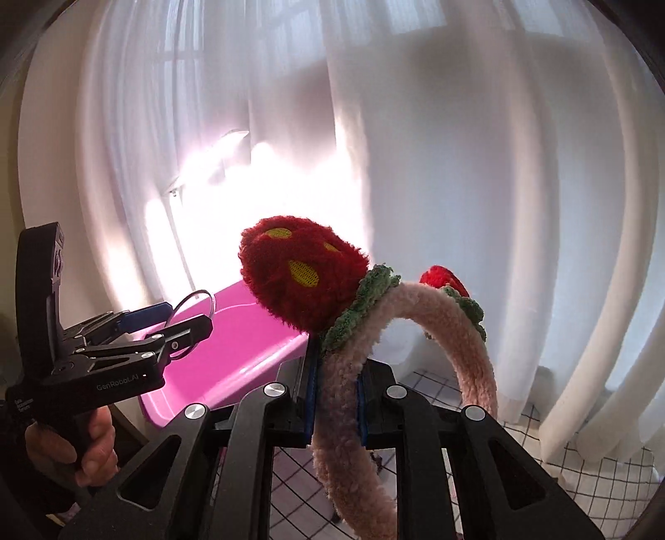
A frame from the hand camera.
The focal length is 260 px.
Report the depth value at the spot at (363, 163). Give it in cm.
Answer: 27.5
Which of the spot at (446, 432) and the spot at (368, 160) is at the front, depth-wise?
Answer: spot at (446, 432)
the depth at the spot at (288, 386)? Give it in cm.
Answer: 8.1
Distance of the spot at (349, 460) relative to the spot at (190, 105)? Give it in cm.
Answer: 75.2
